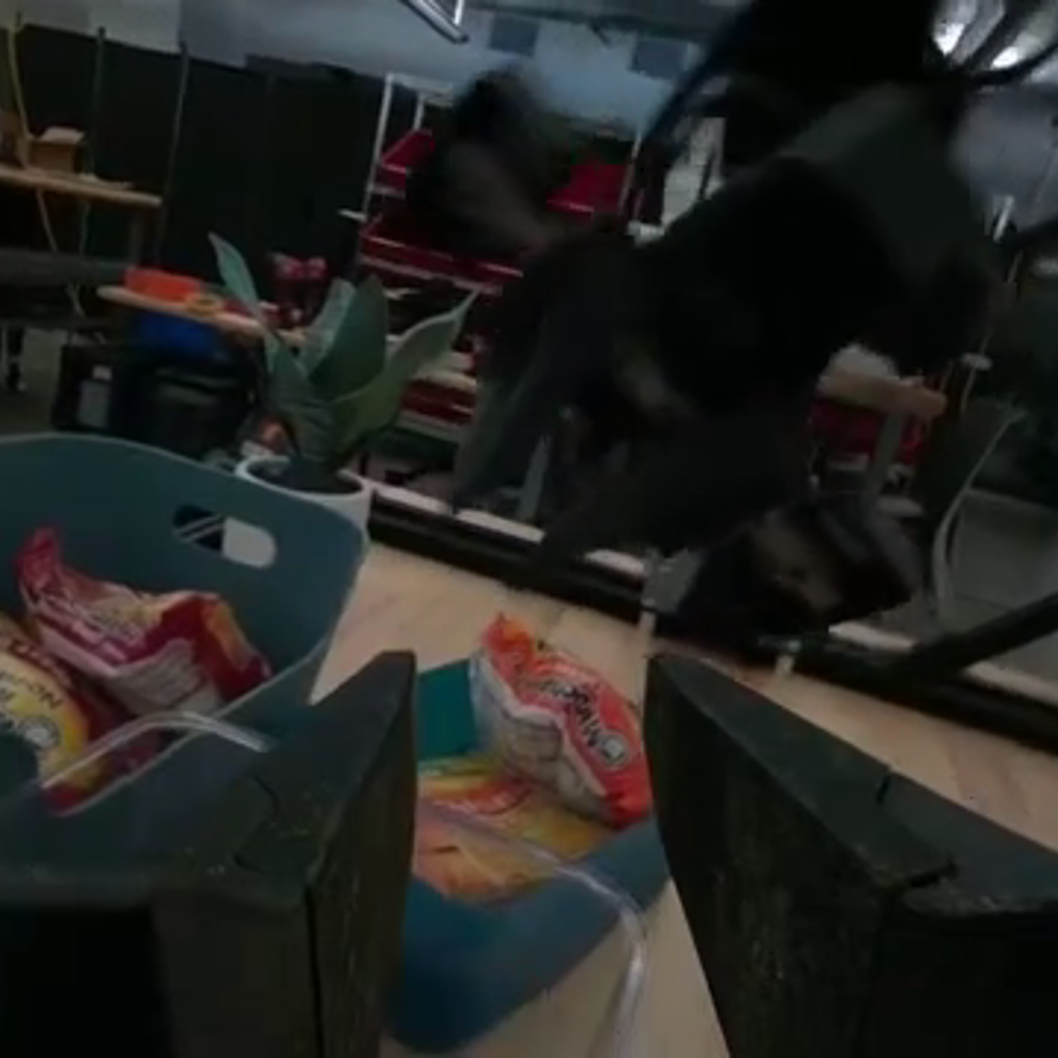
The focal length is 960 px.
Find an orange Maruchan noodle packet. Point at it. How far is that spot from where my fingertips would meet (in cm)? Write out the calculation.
Where the fingertips would meet: pixel (547, 703), depth ≈ 11.0 cm
Orange Maruchan noodle packet: pixel (559, 724), depth ≈ 39.1 cm
Ahead = object depth − fingertip depth = 39.1 − 11.0 = 28.1 cm
Right of the fingertips ≈ 3.1 cm
Down from the fingertips ≈ 5.8 cm
Total distance = √(ahead² + right² + down²) = √(28.1² + 3.1² + 5.8²) = 28.9 cm
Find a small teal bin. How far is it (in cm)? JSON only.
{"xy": [489, 953], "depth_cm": 30.0}
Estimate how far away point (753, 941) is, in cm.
7.8
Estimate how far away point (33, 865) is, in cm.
27.4
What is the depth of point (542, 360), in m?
0.25
